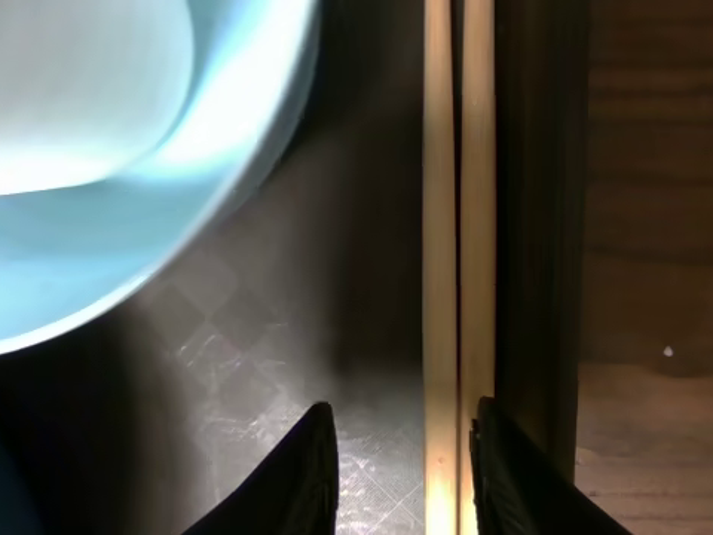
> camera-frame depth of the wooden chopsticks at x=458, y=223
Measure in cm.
10.4 cm.
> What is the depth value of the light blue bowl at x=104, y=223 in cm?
10.8 cm.
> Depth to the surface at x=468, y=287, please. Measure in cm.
10.1 cm.
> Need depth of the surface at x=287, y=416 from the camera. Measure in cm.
11.6 cm.
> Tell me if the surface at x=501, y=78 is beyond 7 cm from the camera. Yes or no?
Yes.
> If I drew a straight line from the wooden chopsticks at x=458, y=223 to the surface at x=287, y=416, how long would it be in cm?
6.0 cm.
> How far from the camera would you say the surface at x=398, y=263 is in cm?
10.8 cm.
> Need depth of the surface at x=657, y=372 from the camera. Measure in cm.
10.4 cm.
